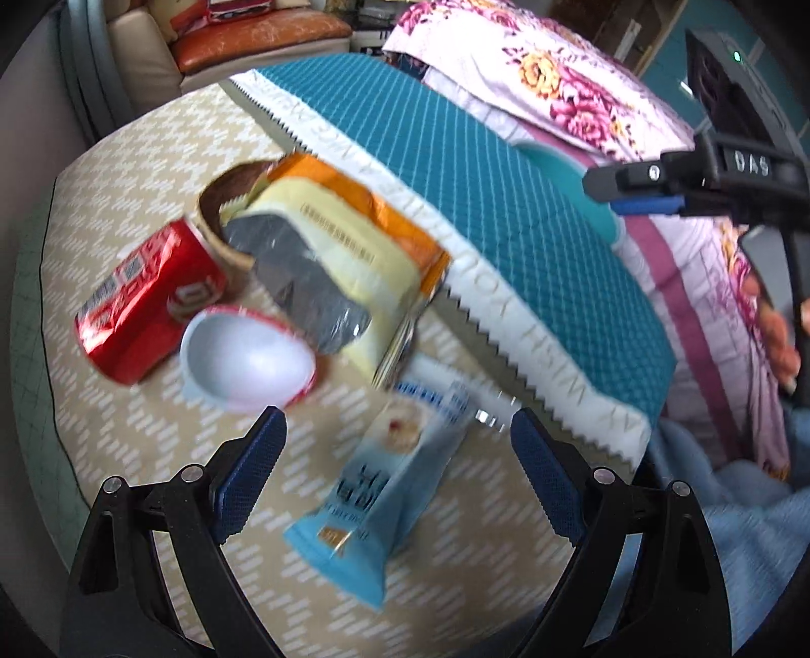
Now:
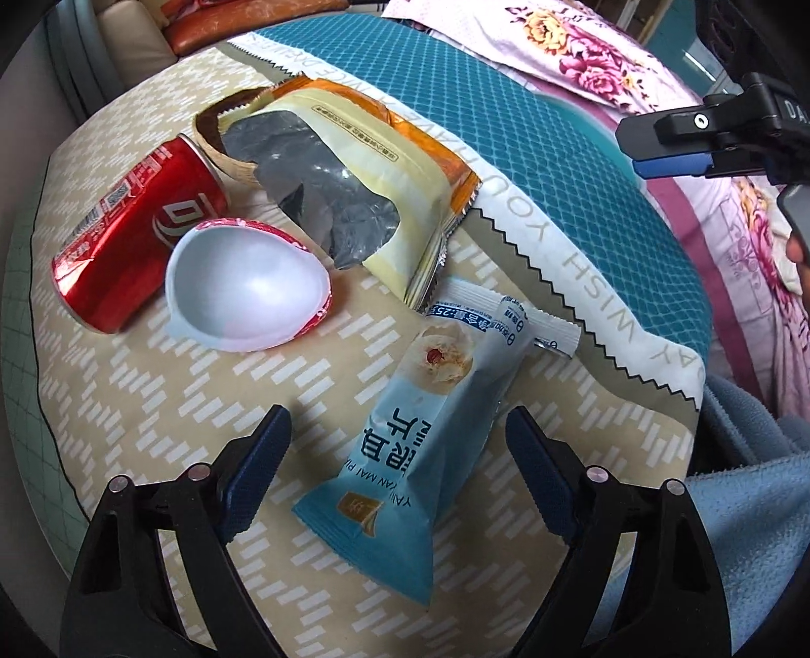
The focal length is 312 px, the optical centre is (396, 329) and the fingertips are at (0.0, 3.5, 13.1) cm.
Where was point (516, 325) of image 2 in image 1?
[459, 408]
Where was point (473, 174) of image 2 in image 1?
[445, 254]
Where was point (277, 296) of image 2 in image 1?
[272, 371]
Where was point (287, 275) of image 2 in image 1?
[280, 355]
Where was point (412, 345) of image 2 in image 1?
[378, 417]
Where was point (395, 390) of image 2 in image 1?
[363, 451]
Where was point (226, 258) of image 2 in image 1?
[229, 338]
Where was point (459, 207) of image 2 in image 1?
[430, 287]
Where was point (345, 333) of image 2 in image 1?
[326, 402]
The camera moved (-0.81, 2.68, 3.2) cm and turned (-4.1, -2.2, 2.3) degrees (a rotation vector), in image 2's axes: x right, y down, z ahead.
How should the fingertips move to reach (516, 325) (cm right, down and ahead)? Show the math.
Match in image 1: (459, 408)
Lens distortion: small
With the camera's turn undone = (459, 408) rotated by (4.1, 2.2, -2.3) degrees = (473, 382)
Shift in y = 382 − 325 = 57 px
Pixels from centre = 382 − 329 = 53 px
Depth = (focal length × move down − pixels from centre × move ahead) / shift = (312 × 2.68 − 53 × 3.2) / 57 = (836.16 − 169.6) / 57 = 666.56 / 57 = 11.7 cm
Right of the camera ≈ 4.7 cm
Down from the camera ≈ -0.1 cm
Offset = (right, down, depth) − fingertips = (4.7, -0.1, 11.7) − (0.0, 3.5, 13.1) = (4.7, -3.6, -1.4) cm
Between the fingers? no
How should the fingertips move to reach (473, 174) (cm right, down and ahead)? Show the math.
Match in image 1: (445, 254)
Lens distortion: too large to triangulate
Depth ≈ 16.8 cm
Right of the camera ≈ 4.7 cm
Down from the camera ≈ -9.3 cm
Offset = (right, down, depth) − fingertips = (4.7, -9.3, 16.8) − (0.0, 3.5, 13.1) = (4.7, -12.8, 3.7) cm
Between the fingers? no
